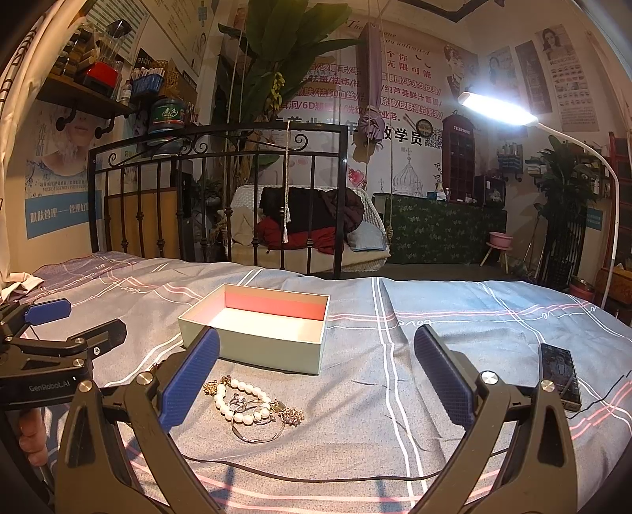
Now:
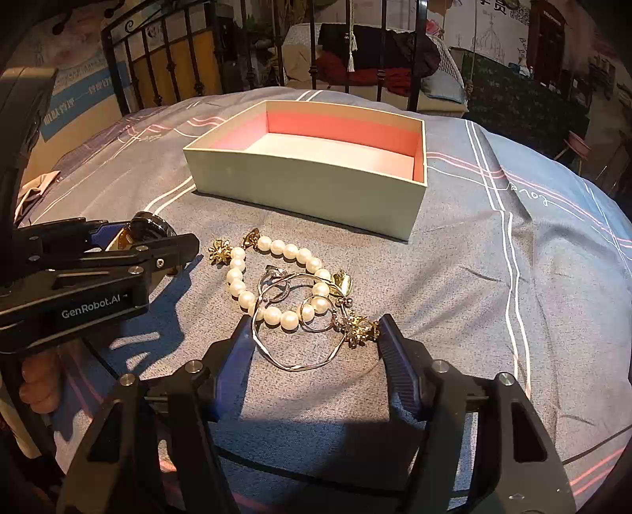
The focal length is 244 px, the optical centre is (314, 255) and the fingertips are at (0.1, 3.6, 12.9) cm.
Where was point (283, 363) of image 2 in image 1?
[246, 439]
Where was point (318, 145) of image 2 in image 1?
[259, 319]
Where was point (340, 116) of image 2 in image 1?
[273, 297]
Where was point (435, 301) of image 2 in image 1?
[332, 399]
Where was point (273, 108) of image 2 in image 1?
[229, 290]
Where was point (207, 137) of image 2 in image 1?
[189, 312]
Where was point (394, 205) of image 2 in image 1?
[305, 356]
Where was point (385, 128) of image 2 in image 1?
[303, 304]
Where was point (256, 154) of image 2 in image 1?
[224, 329]
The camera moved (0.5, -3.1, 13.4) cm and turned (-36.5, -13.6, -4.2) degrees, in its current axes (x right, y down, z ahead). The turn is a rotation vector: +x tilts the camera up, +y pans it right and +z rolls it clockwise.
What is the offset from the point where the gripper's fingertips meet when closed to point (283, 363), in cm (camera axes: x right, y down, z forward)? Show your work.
In image 1: (246, 439)
Lens distortion: too large to triangulate
Depth ≈ 11.0 cm
Right of the camera ≈ -1.5 cm
Down from the camera ≈ 5.2 cm
From the fingertips = (right, down, depth) - fingertips = (-1.5, 5.2, 11.0) - (0.1, 3.6, 12.9) = (-1.6, 1.6, -1.9) cm
Would closing now pinch that exact spot? maybe
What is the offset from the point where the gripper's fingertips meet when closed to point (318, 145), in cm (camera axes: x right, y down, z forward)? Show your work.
In image 1: (259, 319)
Lens distortion: too large to triangulate
Depth ≈ 26.8 cm
Right of the camera ≈ 0.5 cm
Down from the camera ≈ -13.0 cm
From the fingertips = (right, down, depth) - fingertips = (0.5, -13.0, 26.8) - (0.1, 3.6, 12.9) = (0.4, -16.6, 13.9) cm
Would closing now pinch that exact spot? no
